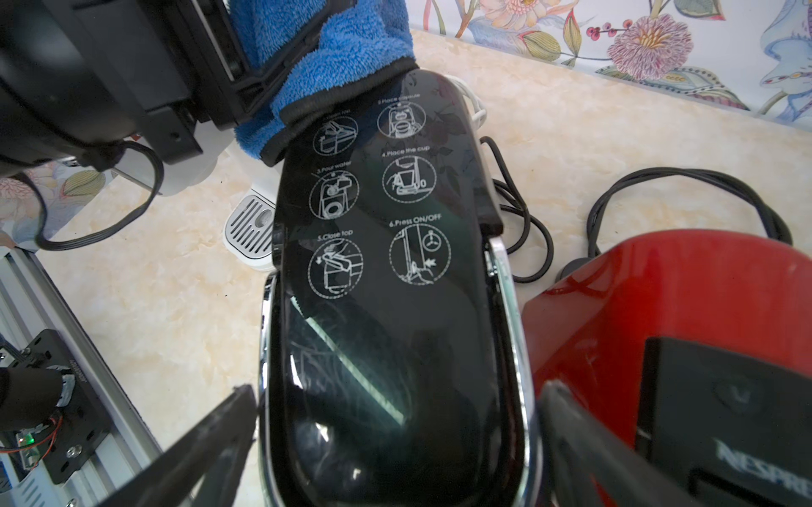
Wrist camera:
Operator: Sliding the slotted grille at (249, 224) straight sideways out of the frame, which way is the longer trip, right or left?
A: right B: left
Robot: A
Operator: Measuring the slotted grille's sideways offset from the gripper along the camera's right-to-left axis, is it positive or negative?
A: negative B: positive
Robot: B
